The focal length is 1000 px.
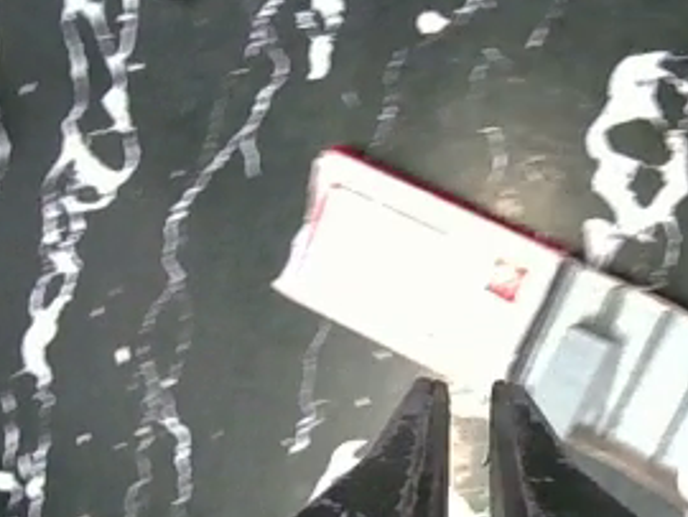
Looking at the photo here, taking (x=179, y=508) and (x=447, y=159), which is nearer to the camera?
(x=447, y=159)

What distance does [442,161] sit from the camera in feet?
0.842

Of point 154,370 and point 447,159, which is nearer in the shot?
point 447,159

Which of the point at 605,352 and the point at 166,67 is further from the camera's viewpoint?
the point at 166,67

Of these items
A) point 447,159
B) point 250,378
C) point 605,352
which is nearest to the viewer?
point 605,352

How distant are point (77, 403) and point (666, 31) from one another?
7.93 inches

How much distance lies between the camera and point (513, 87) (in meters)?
0.247

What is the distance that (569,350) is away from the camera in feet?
0.767

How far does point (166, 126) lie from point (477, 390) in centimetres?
11.8

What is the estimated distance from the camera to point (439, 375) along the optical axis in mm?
259

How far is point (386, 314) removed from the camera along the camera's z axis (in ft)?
0.832

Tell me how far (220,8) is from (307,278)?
8.1 centimetres

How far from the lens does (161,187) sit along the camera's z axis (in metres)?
0.296

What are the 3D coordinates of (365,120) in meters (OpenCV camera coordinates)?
(0.006, -0.036, 0.266)

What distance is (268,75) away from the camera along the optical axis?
0.279 meters

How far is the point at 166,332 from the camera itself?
0.975 ft

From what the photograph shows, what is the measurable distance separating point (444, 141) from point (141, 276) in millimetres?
101

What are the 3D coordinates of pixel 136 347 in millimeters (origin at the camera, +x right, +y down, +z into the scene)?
(-60, 26, 302)

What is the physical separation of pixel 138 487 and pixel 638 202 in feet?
0.554

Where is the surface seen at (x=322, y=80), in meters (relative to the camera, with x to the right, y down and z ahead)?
(-0.005, -0.048, 0.272)

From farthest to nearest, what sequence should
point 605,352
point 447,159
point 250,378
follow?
point 250,378 > point 447,159 > point 605,352

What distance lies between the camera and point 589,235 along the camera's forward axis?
0.785 ft
